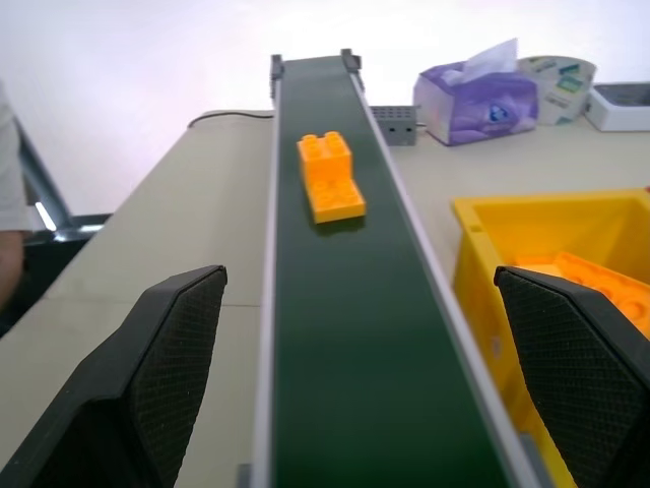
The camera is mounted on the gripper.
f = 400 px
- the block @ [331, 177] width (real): 34 millimeters
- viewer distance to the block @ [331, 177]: 262 millimeters
